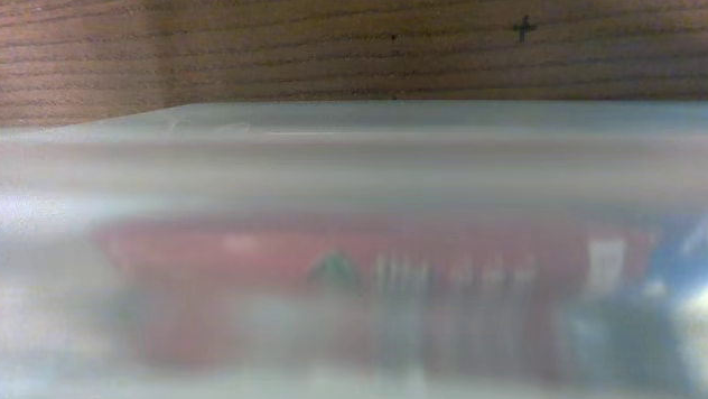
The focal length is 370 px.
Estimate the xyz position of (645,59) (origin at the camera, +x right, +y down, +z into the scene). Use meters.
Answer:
(0.075, -0.036, 0.093)

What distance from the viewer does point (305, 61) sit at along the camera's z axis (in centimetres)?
9.9

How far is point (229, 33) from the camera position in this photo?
0.320ft

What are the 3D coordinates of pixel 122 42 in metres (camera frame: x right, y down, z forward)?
(-0.064, -0.044, 0.100)

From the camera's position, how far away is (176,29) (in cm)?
9.8

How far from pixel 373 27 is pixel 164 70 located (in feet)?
0.196

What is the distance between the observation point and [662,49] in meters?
0.092

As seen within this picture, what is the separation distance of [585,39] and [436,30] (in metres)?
0.038

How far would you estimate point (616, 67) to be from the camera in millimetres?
94

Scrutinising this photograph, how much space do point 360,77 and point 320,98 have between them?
0.041 ft

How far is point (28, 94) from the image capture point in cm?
10.8

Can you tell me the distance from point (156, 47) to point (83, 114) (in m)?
0.033

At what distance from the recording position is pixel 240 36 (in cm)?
9.8

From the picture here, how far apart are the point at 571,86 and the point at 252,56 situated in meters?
0.086

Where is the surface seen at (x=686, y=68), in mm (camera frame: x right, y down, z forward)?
(85, -34, 93)

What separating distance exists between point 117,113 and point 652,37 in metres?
0.148

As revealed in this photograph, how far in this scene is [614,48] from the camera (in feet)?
0.303

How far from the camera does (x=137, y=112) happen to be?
0.107 m
